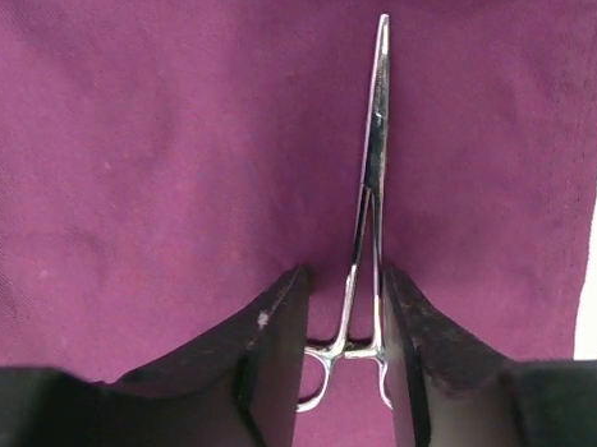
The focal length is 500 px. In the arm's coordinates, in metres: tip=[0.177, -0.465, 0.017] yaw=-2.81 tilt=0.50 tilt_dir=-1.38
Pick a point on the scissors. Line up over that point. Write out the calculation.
Scissors: at (341, 346)
Going straight down, the gripper lands at: (344, 274)
Offset right in the image ~ -0.002 m
Offset up in the image ~ -0.025 m
Image right, in the arm's axes = (cos(yaw), sin(yaw)) = (cos(-2.81), sin(-2.81)) = (-0.946, -0.326)
Image up, in the arm's axes = (-sin(yaw), cos(yaw)) = (0.326, -0.946)
Move = offset right * image right + offset up * image up = -0.002 * (-0.946, -0.326) + (-0.025) * (0.326, -0.946) = (-0.006, 0.024) m
Target = tip + move = (0.177, -0.465) + (-0.006, 0.024) = (0.171, -0.441) m
Length of the move = sqrt((-0.006)**2 + 0.024**2) = 0.025 m
Lined up before moving (within 0.02 m)? 0.025 >= 0.02, so no
